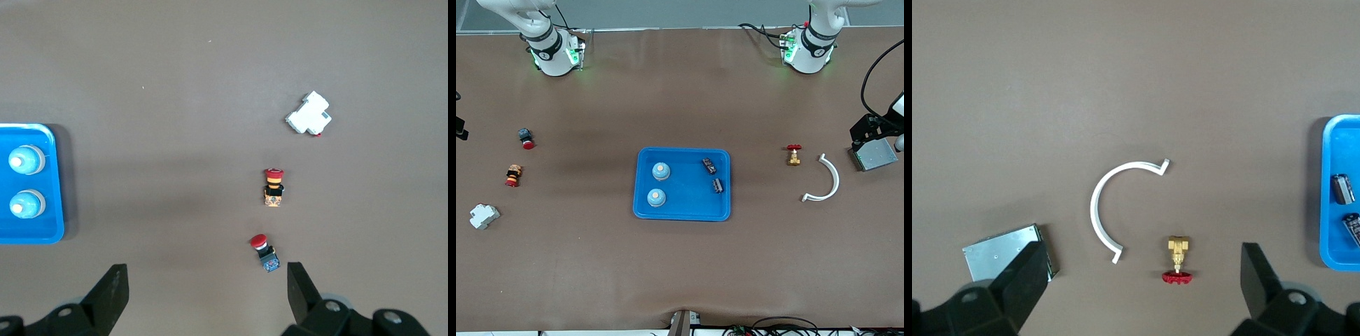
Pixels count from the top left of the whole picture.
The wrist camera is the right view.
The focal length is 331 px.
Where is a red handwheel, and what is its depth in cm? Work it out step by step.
Position in the image: (1177, 277)
Edge pixels: (1162, 276), (1191, 278)
Size in pixels = √((1191 - 1162)² + (278 - 276)²) = 29 px
True size ≈ 5.0 cm
Depth = focal length × true size / size in pixels = 331 × 5.0 / 29 = 57.1 cm
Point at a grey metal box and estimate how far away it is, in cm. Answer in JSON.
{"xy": [1001, 248], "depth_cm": 55.2}
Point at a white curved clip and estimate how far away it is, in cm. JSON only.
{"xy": [1095, 209], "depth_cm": 56.9}
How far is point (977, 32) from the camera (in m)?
0.590
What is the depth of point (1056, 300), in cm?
58.9
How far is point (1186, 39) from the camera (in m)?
0.582
